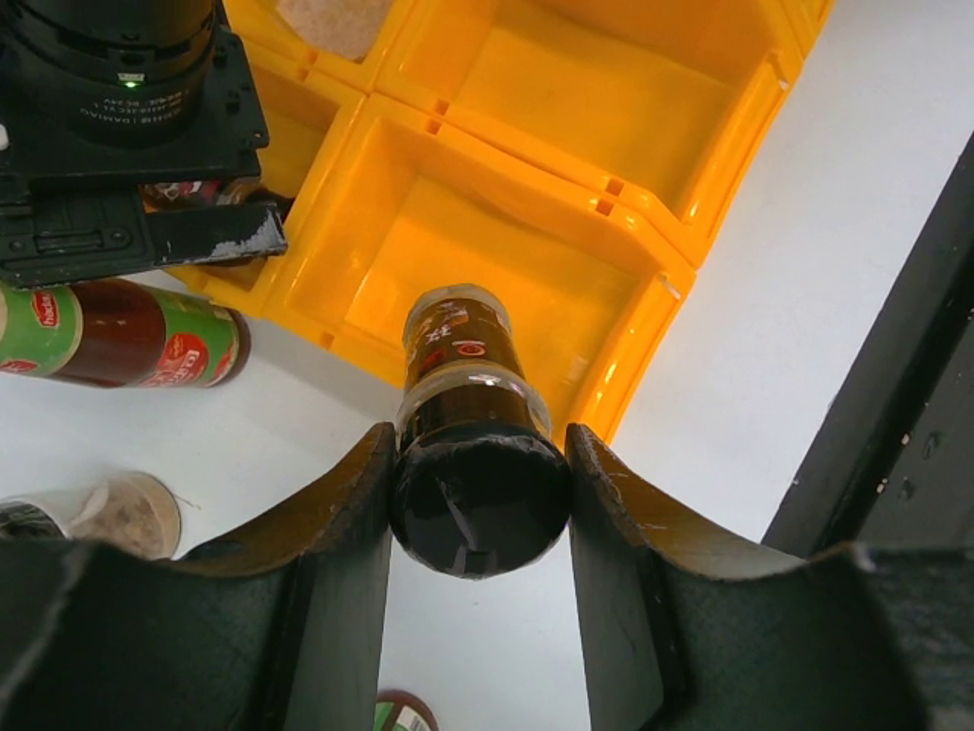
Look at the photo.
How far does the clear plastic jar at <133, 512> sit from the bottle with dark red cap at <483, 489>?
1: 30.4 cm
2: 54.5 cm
1
